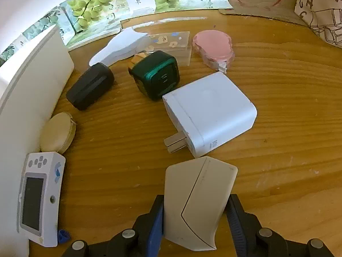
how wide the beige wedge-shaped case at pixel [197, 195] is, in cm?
3.7 centimetres

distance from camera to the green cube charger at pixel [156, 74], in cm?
13.7 centimetres

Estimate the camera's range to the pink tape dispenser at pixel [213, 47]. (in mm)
175 millimetres

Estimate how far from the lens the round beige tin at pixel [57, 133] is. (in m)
0.140 metres

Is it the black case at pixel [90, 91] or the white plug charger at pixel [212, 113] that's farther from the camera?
the black case

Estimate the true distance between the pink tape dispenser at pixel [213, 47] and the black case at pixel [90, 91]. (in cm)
14.5 centimetres

